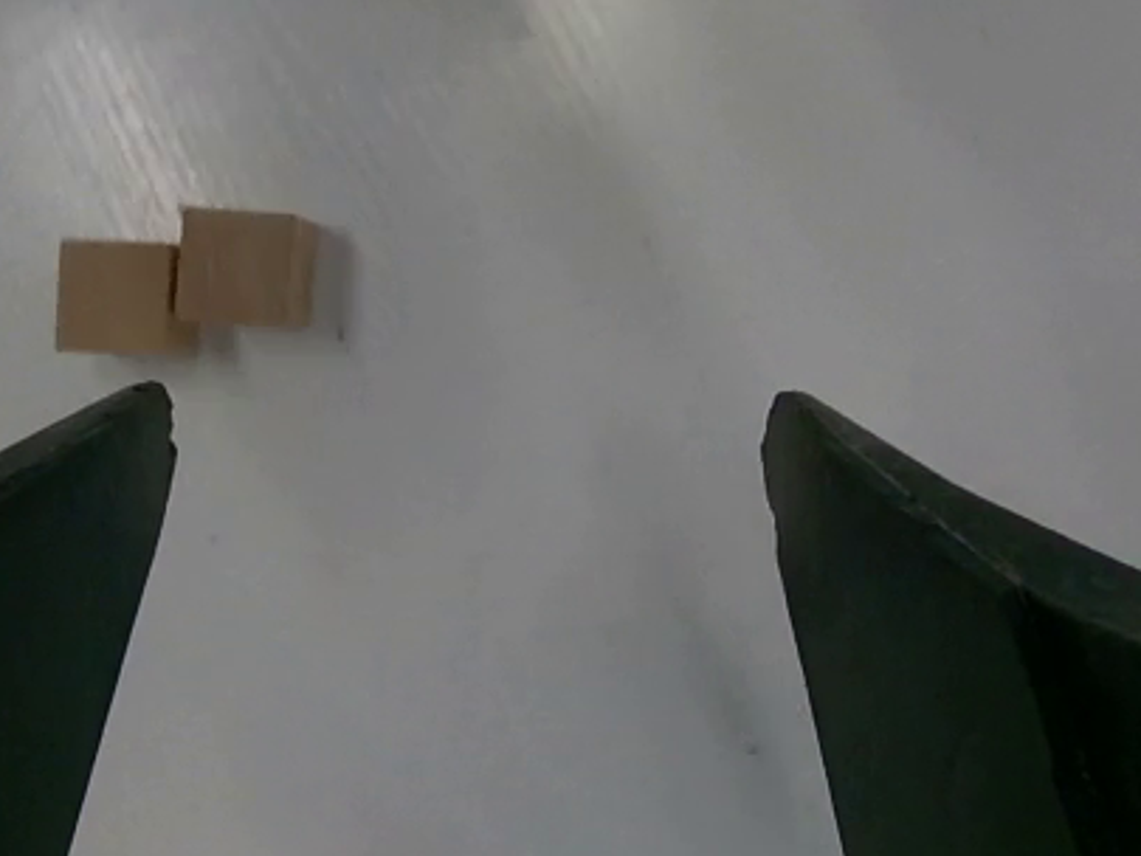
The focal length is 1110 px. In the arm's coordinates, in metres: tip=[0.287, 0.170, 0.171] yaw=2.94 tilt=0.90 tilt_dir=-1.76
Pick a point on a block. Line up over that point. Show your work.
Block: pixel (116, 282)
Spot straight below the gripper: (502, 358)
Error right in the image ≈ -0.099 m
Error up in the image ≈ 0.022 m
Image right, in the arm's axes = (cos(yaw), sin(yaw)) = (cos(2.94), sin(2.94)) = (-0.980, 0.200)
Image up, in the arm's axes = (-sin(yaw), cos(yaw)) = (-0.200, -0.980)
Move = error right × image right + error up × image up = -0.099 × (-0.980, 0.200) + 0.022 × (-0.200, -0.980) = (0.093, -0.041) m
New position = tip + move = (0.287, 0.170) + (0.093, -0.041) = (0.380, 0.129) m
Distance to move = √(0.093² + (-0.041)²) = 0.102 m
Lined up before moving (within 0.02 m)? 0.102 ≥ 0.02, so no
